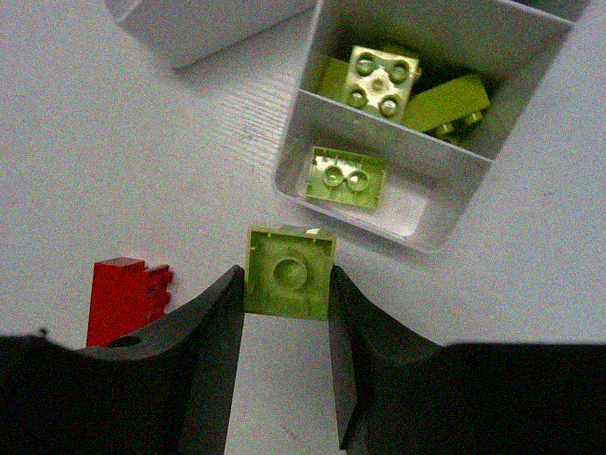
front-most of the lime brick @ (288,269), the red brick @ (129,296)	the lime brick
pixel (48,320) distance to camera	11.3 in
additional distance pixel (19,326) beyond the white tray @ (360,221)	2.0 in
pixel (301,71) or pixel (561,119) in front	pixel (301,71)
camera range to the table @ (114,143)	10.7 in
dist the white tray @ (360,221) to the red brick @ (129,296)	6.3 in
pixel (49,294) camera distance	11.2 in
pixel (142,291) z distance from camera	9.6 in
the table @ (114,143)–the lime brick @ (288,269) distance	8.0 in
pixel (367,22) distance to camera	7.2 in
